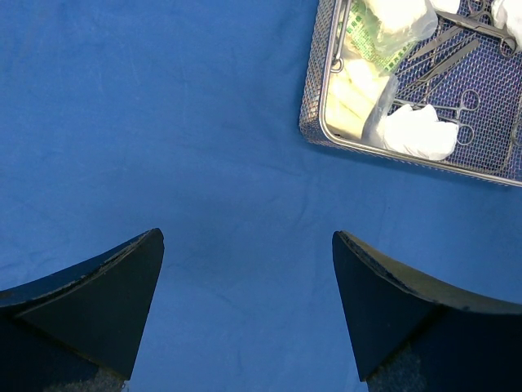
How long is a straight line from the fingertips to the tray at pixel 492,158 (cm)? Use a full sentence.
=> From the end effector fingertips to the tray it is 43.9 cm.
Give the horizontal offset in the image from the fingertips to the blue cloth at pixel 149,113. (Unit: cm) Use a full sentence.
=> Measured sideways from the fingers, the position of the blue cloth is 10.8 cm to the left.
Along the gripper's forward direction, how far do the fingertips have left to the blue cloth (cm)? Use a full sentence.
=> The axial distance from the jaws to the blue cloth is 18.7 cm.
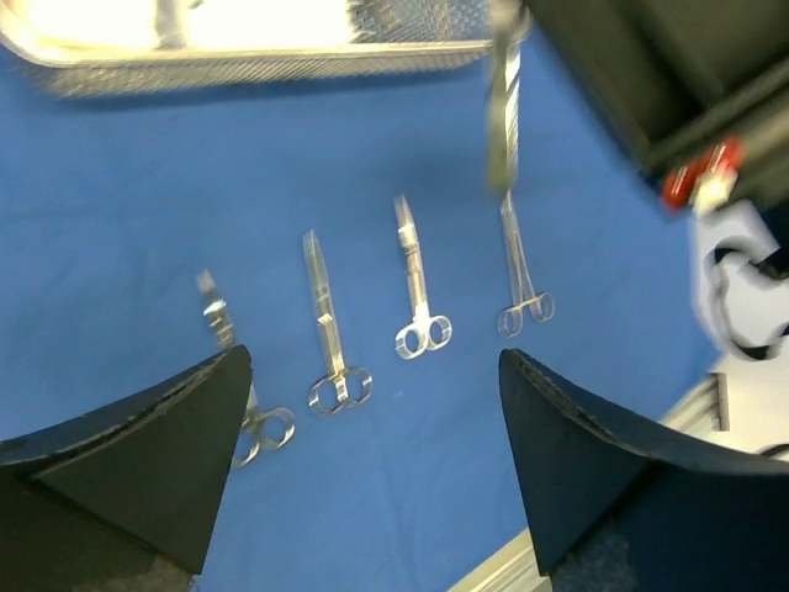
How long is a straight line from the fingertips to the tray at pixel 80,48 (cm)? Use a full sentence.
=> From the end effector fingertips to the tray at pixel 80,48 it is 23.9 cm.
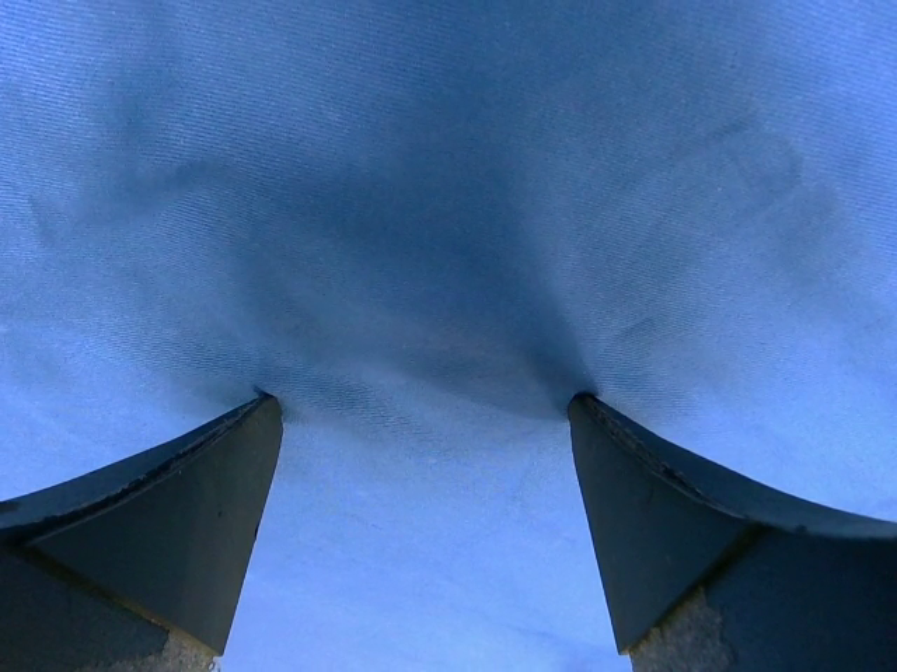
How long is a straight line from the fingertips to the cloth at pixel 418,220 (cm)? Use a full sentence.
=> From the end effector fingertips to the cloth it is 5.5 cm.
